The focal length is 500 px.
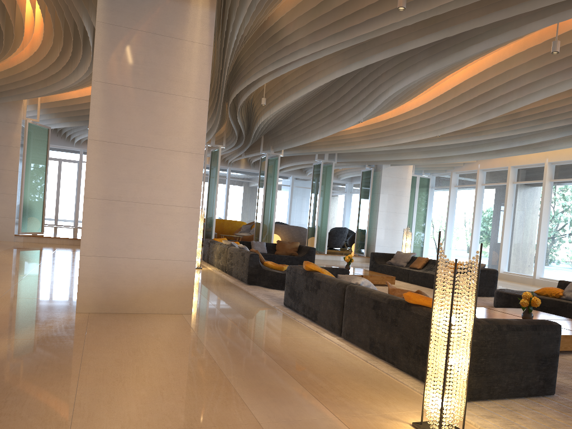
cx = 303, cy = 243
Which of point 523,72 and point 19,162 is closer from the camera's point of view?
point 523,72

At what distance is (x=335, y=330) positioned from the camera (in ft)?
17.4

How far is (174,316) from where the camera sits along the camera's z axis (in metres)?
5.63

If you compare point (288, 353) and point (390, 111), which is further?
point (390, 111)

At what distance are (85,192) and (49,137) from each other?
1099 centimetres

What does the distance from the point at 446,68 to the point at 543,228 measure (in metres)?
8.40

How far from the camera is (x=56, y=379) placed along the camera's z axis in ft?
10.8

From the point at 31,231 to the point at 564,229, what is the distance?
15.0m

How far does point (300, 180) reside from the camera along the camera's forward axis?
24.6 metres

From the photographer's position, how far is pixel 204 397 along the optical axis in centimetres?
320

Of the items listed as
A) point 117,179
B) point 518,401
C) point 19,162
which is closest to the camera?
point 518,401

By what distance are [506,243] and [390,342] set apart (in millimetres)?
12443

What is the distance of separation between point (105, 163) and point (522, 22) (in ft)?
16.0

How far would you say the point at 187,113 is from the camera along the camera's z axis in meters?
5.66

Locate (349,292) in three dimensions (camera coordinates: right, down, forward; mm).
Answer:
(478, 503, 5055)

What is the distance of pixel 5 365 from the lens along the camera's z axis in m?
3.48

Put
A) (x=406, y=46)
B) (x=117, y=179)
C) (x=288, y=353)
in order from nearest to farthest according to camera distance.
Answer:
(x=288, y=353)
(x=117, y=179)
(x=406, y=46)

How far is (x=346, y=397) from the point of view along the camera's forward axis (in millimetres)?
3418

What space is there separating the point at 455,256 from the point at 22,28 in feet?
47.1

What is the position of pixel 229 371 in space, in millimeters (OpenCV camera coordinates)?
(-561, 981, 3792)

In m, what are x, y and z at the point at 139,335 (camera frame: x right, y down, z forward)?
(-1.53, 0.87, 4.62)

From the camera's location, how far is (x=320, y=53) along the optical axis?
690 cm

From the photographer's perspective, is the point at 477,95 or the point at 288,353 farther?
the point at 477,95
